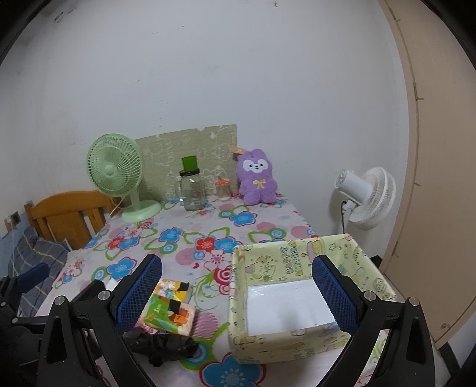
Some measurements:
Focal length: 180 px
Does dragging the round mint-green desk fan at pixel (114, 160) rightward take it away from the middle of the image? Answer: no
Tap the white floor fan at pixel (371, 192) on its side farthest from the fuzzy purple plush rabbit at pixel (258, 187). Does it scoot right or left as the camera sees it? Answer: left
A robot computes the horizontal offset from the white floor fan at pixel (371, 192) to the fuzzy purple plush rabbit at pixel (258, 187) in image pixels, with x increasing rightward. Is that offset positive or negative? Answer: negative
